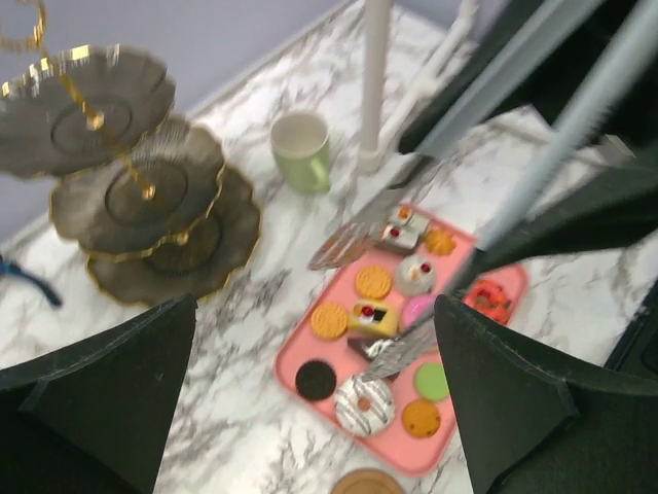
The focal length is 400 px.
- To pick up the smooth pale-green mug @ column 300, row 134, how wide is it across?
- ~7.3cm
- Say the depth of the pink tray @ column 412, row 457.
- ~44.7cm
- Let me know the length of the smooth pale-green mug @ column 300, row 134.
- ~11.1cm
